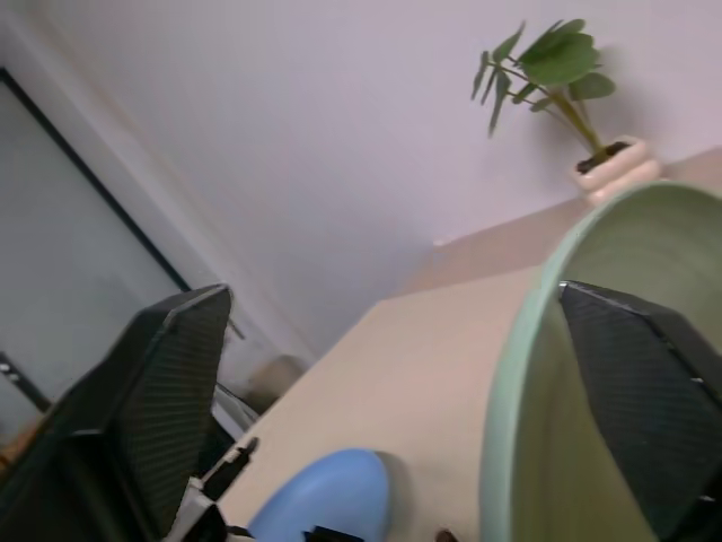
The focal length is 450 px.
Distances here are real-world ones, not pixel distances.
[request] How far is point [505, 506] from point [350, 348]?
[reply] about 28.1 inches
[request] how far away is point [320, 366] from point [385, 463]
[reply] about 14.7 inches
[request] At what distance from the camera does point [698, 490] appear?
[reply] about 2.5 inches
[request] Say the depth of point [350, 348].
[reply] about 31.1 inches
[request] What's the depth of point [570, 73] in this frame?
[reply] about 20.9 inches
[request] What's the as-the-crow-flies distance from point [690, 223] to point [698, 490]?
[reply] about 4.1 inches
